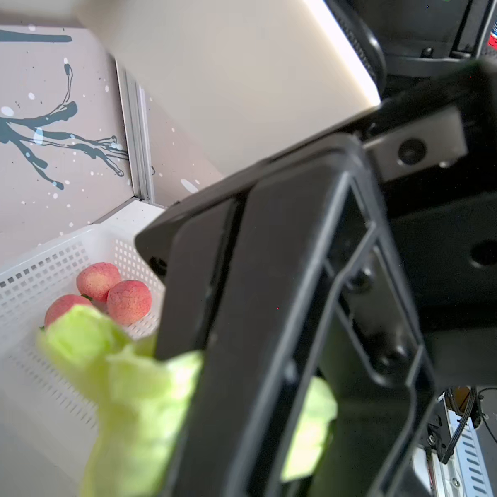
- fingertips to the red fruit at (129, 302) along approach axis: 30.0 cm.
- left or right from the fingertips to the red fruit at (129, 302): Left.
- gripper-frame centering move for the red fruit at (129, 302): Left 24.4 cm / down 19.7 cm.
